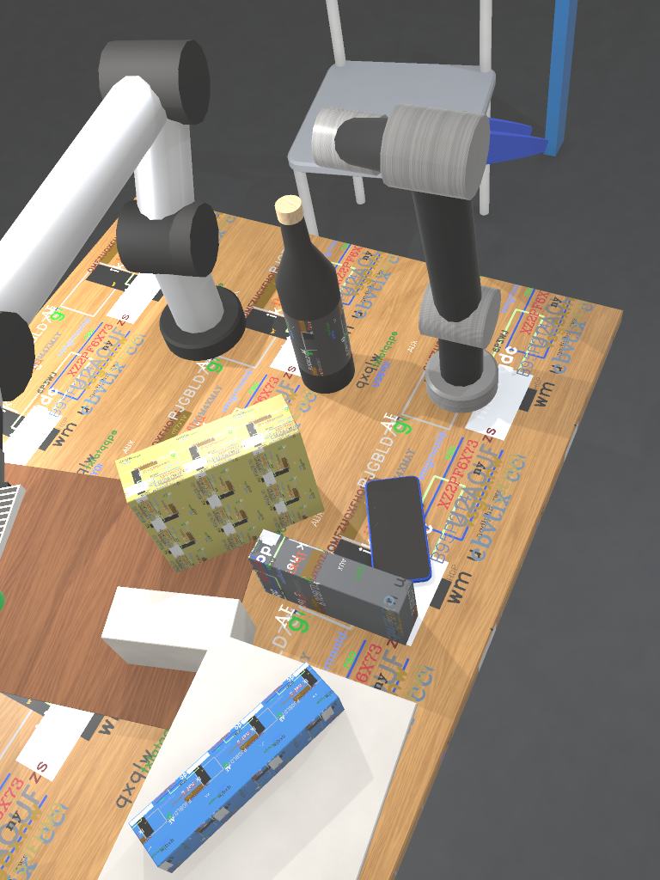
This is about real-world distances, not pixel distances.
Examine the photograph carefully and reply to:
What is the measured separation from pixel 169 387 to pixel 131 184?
1.818 m

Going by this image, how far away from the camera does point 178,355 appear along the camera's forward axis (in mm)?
1222

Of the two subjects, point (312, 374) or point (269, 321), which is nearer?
point (312, 374)

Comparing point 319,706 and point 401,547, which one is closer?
point 319,706

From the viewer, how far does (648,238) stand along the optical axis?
7.606 ft

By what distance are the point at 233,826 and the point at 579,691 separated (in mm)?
1167

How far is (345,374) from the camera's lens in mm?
1136

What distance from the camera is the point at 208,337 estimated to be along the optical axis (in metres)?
1.196

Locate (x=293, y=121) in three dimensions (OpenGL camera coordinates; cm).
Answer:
(-12.4, 108.4, -284.9)

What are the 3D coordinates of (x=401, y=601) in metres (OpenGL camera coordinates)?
(0.074, -0.167, -0.869)

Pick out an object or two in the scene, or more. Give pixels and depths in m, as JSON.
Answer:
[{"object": "bottle", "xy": [312, 305], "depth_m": 1.008}]

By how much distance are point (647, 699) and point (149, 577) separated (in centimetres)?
110.1

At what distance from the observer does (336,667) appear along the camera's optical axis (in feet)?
3.076

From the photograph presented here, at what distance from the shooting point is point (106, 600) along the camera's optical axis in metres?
1.025

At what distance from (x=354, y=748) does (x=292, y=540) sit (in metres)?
0.278

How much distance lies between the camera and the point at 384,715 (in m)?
0.709

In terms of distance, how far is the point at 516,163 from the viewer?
2567 mm

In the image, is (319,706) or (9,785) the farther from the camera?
(9,785)
